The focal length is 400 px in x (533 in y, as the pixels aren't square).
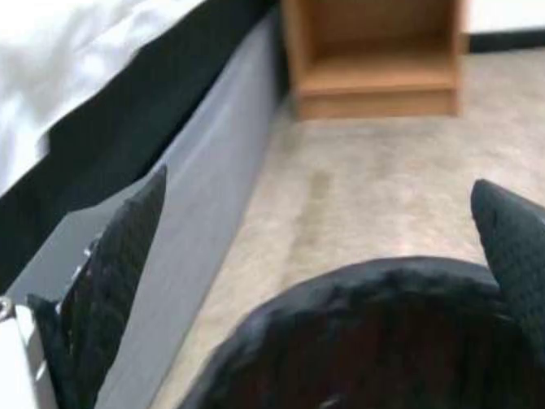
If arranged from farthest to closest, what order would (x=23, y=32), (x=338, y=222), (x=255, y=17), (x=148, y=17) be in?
(x=255, y=17) → (x=338, y=222) → (x=148, y=17) → (x=23, y=32)

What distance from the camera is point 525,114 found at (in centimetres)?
87.2

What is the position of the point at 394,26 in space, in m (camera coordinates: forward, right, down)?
(1.163, 0.362, -0.397)

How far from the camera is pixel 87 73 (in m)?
0.420

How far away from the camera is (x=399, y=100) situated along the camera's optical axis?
96.1cm

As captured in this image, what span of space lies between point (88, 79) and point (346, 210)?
49.0 centimetres

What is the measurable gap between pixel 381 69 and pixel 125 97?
680 mm

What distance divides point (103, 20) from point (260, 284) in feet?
1.264

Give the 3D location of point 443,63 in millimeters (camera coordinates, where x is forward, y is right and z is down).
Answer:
(958, 421, -260)

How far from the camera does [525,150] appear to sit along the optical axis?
2.573ft

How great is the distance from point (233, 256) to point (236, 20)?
41.9cm

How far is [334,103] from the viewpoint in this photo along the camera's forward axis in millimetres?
1011

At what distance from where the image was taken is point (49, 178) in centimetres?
43.0

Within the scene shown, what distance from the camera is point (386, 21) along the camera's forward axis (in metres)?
1.162

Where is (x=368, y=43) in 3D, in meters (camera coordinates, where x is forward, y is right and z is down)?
(1.139, 0.280, -0.351)

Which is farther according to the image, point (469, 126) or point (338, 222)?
point (469, 126)

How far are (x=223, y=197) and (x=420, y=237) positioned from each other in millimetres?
354

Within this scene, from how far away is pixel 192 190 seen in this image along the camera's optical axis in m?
0.639

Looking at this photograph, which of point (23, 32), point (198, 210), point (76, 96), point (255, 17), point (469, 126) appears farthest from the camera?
point (255, 17)

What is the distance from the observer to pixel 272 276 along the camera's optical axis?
2.237 ft

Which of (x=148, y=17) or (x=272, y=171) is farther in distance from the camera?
(x=272, y=171)

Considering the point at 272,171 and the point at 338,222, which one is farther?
the point at 272,171

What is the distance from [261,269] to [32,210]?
0.370 m
